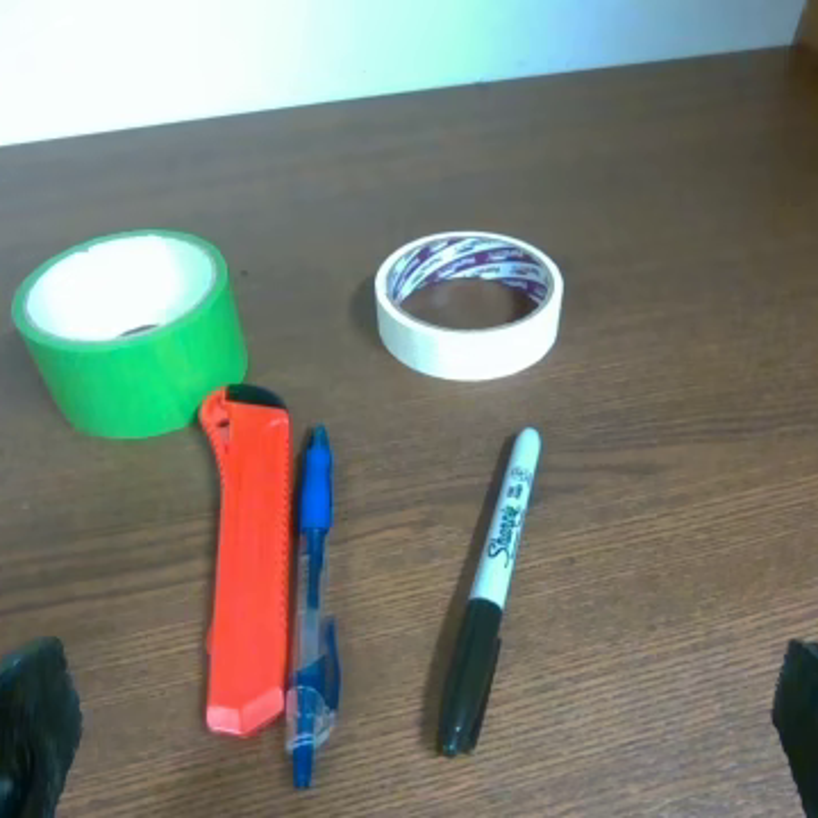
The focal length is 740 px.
Tap the white roll @ <487, 353> on its left side, camera view. Does the white roll @ <487, 353> end up closer or farther, relative to the orange cutter?
Answer:
Farther.
Which way should the orange cutter slide to reach the farther side edge of the photo, left or right?
Answer:
Right.
Would someone who claims the green roll @ <123, 310> lies left of the image centre be mistaken?
Answer:
No.
Looking through the back of a transparency of this image, is the green roll @ <123, 310> on the left or right of the white roll @ <487, 353>?
Answer:
Right.
